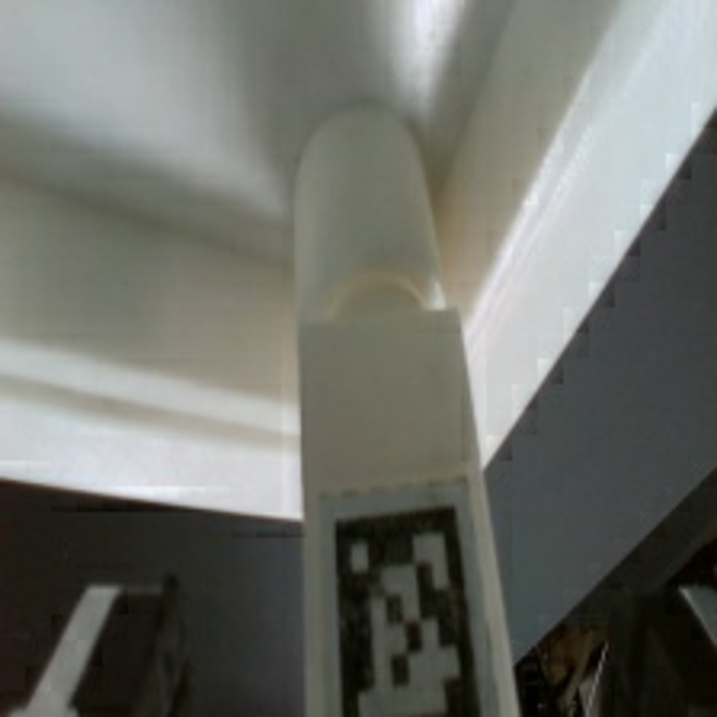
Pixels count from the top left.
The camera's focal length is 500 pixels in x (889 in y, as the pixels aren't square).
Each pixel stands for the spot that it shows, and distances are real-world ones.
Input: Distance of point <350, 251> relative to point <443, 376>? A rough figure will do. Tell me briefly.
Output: It's about 24 millimetres.
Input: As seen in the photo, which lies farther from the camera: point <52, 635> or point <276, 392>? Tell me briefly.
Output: Point <52, 635> lies farther out.
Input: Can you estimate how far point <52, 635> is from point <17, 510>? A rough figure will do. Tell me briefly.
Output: My estimate is 71 millimetres.
